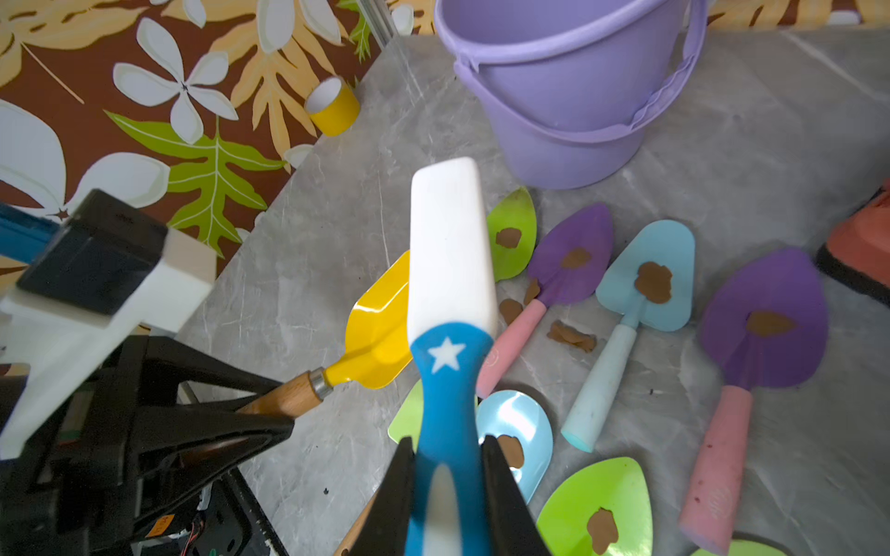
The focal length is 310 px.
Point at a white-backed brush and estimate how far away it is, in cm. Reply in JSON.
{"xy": [450, 250], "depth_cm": 12.6}
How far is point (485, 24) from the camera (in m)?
0.311
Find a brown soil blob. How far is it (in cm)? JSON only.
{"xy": [652, 282], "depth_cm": 28.2}
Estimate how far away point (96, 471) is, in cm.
12.2
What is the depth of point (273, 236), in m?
0.540
